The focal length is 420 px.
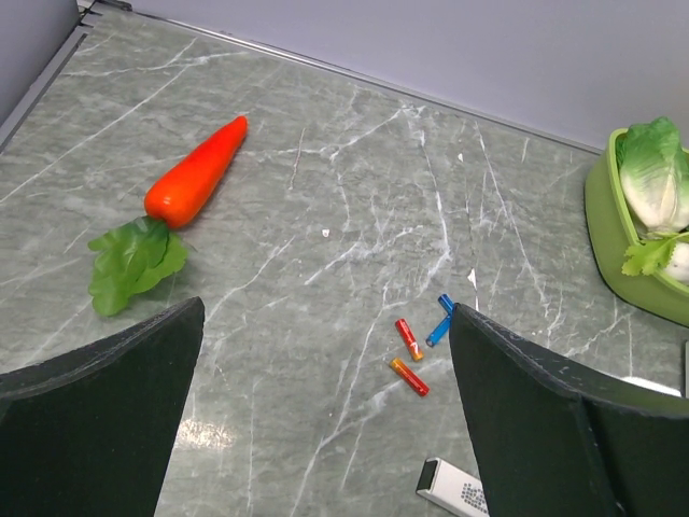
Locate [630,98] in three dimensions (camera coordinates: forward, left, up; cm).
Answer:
(62.9, -43.4, 24.5)

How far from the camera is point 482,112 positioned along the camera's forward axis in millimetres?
659

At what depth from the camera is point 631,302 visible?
528mm

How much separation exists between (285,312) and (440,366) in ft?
0.530

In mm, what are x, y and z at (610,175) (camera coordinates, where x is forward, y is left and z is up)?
(537, -345, 111)

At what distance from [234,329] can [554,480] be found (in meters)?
0.332

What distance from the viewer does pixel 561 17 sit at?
1.776 feet

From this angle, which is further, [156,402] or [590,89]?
[590,89]

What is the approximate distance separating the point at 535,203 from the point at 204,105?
456mm

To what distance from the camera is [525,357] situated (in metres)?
0.094

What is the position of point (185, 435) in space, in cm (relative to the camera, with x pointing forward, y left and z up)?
(32.6, 12.2, -13.6)

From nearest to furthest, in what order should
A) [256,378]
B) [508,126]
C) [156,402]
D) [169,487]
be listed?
[156,402] → [169,487] → [256,378] → [508,126]

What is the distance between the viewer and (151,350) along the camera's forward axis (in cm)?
10.8

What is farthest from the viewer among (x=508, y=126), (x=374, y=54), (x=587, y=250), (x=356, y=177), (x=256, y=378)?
(x=508, y=126)

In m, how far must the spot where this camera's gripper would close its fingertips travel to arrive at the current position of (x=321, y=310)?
0.264

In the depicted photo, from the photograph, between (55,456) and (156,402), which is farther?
(156,402)

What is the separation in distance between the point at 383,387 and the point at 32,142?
420 millimetres

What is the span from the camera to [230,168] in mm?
468

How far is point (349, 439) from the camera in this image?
1.174ft

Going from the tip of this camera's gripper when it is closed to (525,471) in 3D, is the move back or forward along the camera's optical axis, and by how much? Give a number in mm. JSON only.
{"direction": "back", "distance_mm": 62}

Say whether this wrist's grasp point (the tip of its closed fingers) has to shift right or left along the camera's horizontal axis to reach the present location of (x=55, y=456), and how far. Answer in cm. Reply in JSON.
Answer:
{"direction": "left", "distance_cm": 4.5}

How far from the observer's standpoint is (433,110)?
0.627 meters

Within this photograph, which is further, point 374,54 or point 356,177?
point 374,54

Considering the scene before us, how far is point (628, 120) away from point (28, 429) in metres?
0.816

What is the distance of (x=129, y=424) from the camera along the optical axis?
9.8 centimetres

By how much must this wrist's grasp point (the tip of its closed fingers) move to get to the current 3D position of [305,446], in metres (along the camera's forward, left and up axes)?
(0.196, 0.025, -0.135)

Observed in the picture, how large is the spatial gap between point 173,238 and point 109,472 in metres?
0.304
